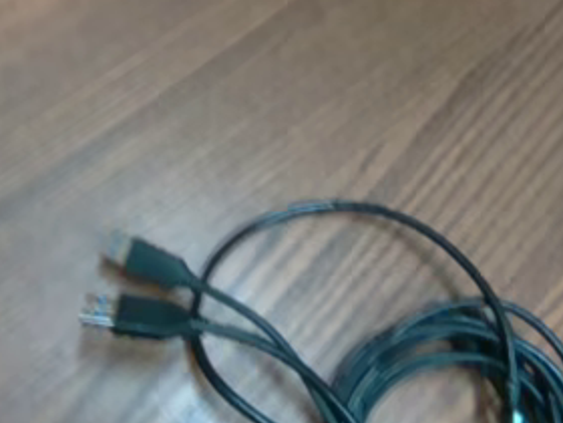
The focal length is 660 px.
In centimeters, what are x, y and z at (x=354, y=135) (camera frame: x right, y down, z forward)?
(4.1, -4.2, 35.9)

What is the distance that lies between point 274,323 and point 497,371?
106 mm

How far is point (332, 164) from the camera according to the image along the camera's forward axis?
35.0 cm

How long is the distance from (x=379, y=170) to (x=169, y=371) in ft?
0.493

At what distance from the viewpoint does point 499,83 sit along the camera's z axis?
391 millimetres

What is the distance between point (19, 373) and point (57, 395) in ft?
0.063

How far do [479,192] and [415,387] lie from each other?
0.114 meters

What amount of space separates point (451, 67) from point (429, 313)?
0.159 metres

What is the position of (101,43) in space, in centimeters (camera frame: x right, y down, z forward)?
(-9.8, -9.2, 35.4)

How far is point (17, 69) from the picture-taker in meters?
0.339

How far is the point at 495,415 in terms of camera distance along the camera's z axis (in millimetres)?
313

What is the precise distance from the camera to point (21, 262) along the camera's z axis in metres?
0.303

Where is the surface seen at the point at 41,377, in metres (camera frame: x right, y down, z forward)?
(-0.104, 0.072, 0.286)

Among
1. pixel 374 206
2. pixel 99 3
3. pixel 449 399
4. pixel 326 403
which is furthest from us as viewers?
pixel 99 3

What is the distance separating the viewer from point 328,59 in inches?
14.79

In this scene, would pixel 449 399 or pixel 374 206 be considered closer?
pixel 449 399

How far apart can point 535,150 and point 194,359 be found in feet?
0.744

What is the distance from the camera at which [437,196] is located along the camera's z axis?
1.159 feet

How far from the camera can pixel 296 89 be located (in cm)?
36.4

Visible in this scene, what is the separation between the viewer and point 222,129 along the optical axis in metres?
0.347

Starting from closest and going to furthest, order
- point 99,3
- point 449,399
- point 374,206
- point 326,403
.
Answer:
1. point 326,403
2. point 449,399
3. point 374,206
4. point 99,3

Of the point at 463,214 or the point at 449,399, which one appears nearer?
the point at 449,399

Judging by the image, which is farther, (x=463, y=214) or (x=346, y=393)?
(x=463, y=214)
